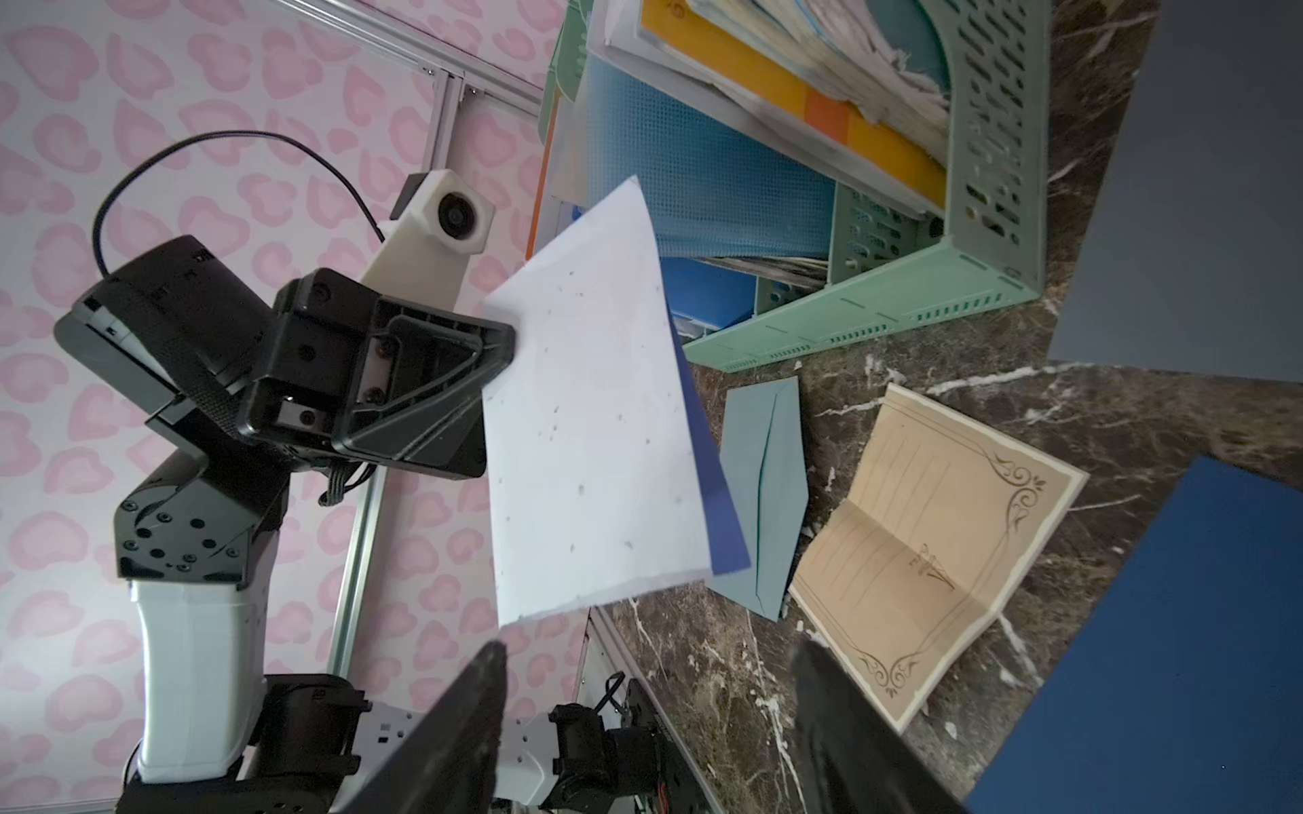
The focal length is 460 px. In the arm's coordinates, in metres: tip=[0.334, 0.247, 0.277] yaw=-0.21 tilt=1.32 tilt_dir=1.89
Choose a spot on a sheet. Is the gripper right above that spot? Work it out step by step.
Sheet: pixel (911, 569)
Going straight down, the gripper lands at: (1196, 685)
Offset right in the image ≈ -0.112 m
Offset up in the image ≈ 0.067 m
Image right, in the arm's axes = (cos(yaw), sin(yaw)) = (cos(-0.21), sin(-0.21)) = (0.978, -0.208)
Image up, in the arm's axes = (-sin(yaw), cos(yaw)) = (0.208, 0.978)
Move = offset right · image right + offset up · image up = -0.112 · (0.978, -0.208) + 0.067 · (0.208, 0.978) = (-0.096, 0.089) m
Goal = tip + move = (0.334, 0.247) + (-0.096, 0.089) = (0.238, 0.336) m
Length of the move = √((-0.096)² + 0.089²) = 0.131 m
Lined up (within 0.02 m)? 0.131 ≥ 0.02, so no
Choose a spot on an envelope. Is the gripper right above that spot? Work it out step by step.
Envelope: pixel (762, 456)
Going straight down, the gripper lands at: (1196, 685)
Offset right in the image ≈ -0.243 m
Offset up in the image ≈ 0.199 m
Image right, in the arm's axes = (cos(yaw), sin(yaw)) = (cos(-0.21), sin(-0.21)) = (0.978, -0.208)
Image up, in the arm's axes = (-sin(yaw), cos(yaw)) = (0.208, 0.978)
Move = offset right · image right + offset up · image up = -0.243 · (0.978, -0.208) + 0.199 · (0.208, 0.978) = (-0.196, 0.245) m
Goal = tip + move = (0.334, 0.247) + (-0.196, 0.245) = (0.138, 0.492) m
Length of the move = √((-0.196)² + 0.245²) = 0.314 m
Lined up (within 0.02 m)? 0.314 ≥ 0.02, so no
